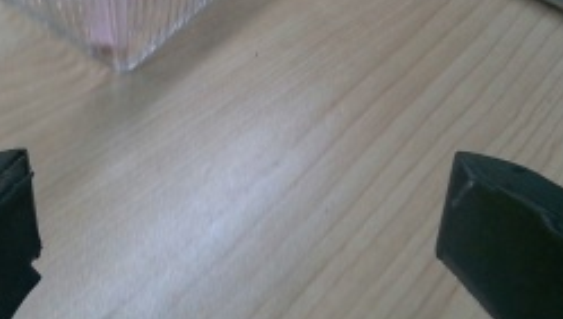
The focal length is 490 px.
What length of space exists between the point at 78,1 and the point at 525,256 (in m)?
0.159

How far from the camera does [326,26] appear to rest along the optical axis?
231 mm

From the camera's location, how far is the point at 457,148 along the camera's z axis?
208 millimetres

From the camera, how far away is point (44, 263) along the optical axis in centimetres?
14.5

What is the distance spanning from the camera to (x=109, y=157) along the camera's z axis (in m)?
0.171

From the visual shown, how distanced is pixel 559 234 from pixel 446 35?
184mm

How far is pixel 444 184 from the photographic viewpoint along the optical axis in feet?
0.648

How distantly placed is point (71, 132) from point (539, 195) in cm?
14.8

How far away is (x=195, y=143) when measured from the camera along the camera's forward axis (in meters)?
0.182

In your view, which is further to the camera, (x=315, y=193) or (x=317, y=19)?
(x=317, y=19)

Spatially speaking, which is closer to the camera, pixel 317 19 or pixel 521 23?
pixel 317 19

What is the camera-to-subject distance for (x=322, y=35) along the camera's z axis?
8.97 inches

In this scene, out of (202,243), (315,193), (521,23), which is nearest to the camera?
(202,243)

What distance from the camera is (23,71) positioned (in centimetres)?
18.2

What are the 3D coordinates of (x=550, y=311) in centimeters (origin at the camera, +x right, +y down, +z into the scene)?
(4.0, 2.3, 7.9)

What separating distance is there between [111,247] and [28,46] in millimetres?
96

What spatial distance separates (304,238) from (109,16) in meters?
0.103

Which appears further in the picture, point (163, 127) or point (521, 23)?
point (521, 23)

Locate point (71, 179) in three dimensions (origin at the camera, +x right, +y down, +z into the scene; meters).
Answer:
(-0.073, 0.007, 0.162)

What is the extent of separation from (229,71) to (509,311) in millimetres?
146

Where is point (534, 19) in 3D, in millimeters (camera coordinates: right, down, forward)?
(123, -69, 266)

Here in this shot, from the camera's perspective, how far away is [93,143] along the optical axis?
0.565 ft

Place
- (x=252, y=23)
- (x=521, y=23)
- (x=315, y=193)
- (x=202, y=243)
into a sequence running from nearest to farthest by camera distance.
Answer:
(x=202, y=243) < (x=315, y=193) < (x=252, y=23) < (x=521, y=23)
